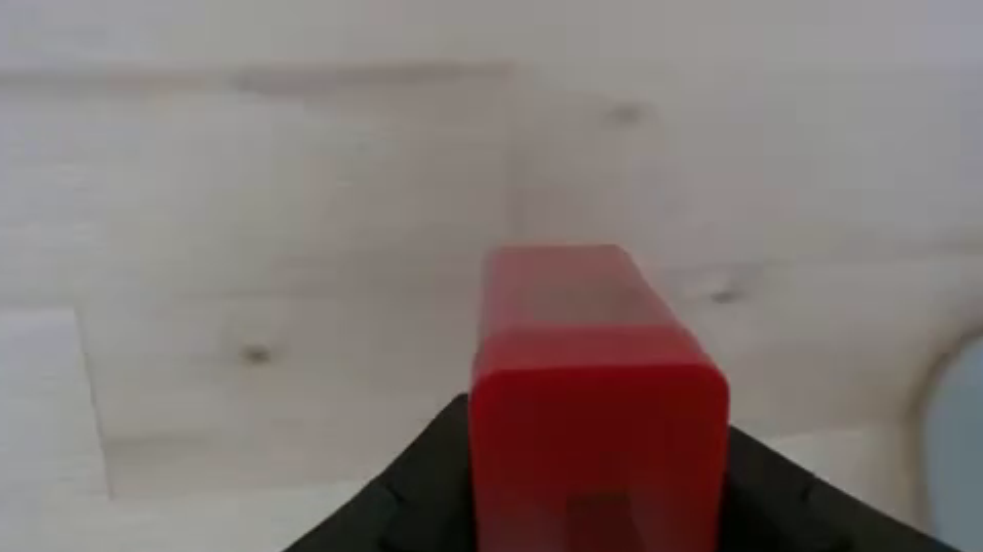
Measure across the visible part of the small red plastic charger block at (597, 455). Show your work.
Real size ~ 2.7 cm
Edge pixels: (473, 455), (723, 455)
Size in the image = 723 - 473 = 250 px
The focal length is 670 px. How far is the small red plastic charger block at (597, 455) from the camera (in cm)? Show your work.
Depth = focal length * real size / size in the image = 670 * 2.7 / 250 = 7.2 cm
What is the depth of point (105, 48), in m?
0.131
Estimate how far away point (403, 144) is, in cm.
14.5
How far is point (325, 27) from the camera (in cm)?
13.6
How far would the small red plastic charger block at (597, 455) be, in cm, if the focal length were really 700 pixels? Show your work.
Depth = focal length * real size / size in the image = 700 * 2.7 / 250 = 7.6 cm
